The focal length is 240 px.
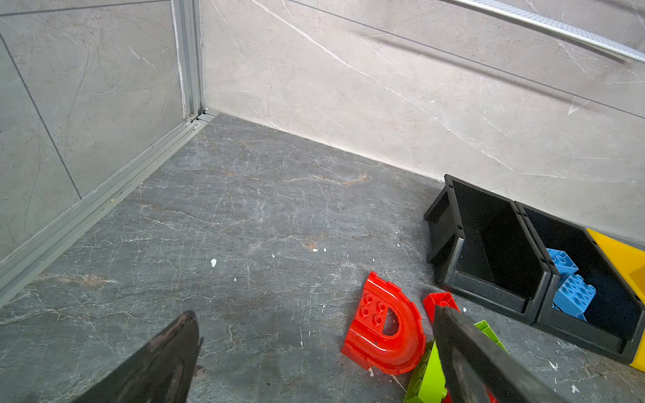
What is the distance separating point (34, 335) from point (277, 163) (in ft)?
1.114

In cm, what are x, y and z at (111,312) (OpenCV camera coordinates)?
(-20.3, 9.9, 23.4)

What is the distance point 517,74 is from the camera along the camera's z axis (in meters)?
0.446

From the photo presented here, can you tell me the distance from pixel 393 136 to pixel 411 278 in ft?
1.028

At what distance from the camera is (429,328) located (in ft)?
0.999

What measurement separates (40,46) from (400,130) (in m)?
0.560

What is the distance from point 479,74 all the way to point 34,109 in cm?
66.8

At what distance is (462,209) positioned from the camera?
0.439 meters

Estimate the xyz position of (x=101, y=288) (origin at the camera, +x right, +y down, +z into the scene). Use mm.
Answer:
(-223, 82, 244)

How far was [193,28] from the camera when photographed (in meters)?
0.444

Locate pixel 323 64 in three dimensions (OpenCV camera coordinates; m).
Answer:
(0.003, -0.259, 0.477)

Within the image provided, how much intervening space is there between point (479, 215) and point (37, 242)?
0.656m

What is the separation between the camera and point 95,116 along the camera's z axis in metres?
0.340

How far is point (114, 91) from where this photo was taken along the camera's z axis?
1.169ft

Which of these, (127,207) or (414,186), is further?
(414,186)

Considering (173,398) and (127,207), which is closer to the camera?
(173,398)

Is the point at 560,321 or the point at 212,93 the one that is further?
the point at 212,93

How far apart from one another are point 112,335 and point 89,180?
0.256 m

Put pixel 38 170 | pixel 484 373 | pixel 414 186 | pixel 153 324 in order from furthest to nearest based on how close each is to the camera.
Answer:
pixel 414 186
pixel 38 170
pixel 153 324
pixel 484 373

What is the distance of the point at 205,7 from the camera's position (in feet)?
1.461

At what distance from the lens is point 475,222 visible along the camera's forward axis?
0.447m

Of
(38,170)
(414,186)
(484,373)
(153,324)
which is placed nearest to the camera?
(484,373)

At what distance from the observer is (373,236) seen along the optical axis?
0.385m
